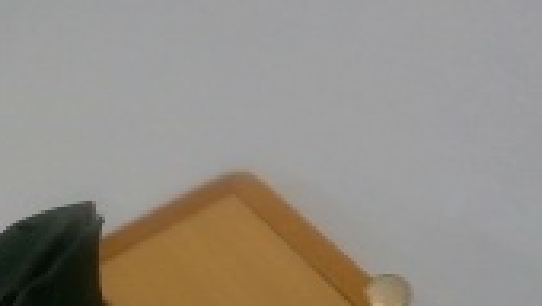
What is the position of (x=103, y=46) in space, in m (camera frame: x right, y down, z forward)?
(-0.074, -0.047, 0.311)

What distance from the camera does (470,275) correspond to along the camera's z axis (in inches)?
7.87

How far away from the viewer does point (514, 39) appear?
0.291 meters

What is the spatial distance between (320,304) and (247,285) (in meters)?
0.020

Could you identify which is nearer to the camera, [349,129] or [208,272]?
[208,272]

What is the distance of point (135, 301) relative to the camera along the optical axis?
0.574 feet

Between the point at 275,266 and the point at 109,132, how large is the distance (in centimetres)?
11.0

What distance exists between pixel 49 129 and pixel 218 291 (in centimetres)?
12.5

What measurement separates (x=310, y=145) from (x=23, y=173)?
10.3cm

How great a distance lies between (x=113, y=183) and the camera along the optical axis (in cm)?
24.2

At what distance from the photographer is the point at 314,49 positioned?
0.971ft

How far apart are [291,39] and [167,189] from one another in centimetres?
10.0

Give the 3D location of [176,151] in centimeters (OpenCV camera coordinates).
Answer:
(-3.4, 0.0, 25.2)

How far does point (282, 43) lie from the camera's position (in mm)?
302

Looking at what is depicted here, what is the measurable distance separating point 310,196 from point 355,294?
6.3cm

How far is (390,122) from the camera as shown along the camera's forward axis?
0.256m

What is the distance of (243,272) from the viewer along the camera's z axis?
18.0 centimetres

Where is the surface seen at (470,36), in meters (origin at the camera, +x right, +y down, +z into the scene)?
(0.084, -0.048, 0.296)

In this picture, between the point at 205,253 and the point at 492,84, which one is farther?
the point at 492,84

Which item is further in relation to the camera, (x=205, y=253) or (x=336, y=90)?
(x=336, y=90)

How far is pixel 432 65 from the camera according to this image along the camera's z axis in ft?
0.925
